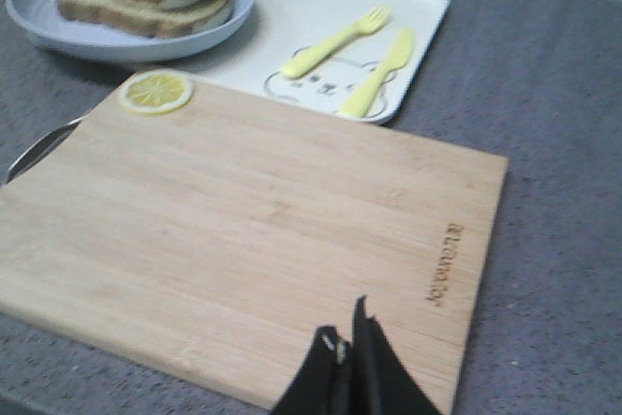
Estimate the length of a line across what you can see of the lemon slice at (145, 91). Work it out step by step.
Actual span ≈ 5.9 cm
Edge pixels: (119, 91), (192, 91)
Span in the image = 192 - 119 = 73 px
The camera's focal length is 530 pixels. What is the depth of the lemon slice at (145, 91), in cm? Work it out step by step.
Distance = focal length * actual span / span in the image = 530 * 5.9 / 73 = 42.8 cm
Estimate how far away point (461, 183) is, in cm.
39.2
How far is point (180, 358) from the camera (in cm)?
29.0
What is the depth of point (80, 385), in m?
0.293
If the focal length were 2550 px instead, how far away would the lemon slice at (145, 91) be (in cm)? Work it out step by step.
Distance = focal length * actual span / span in the image = 2550 * 5.9 / 73 = 206.1 cm
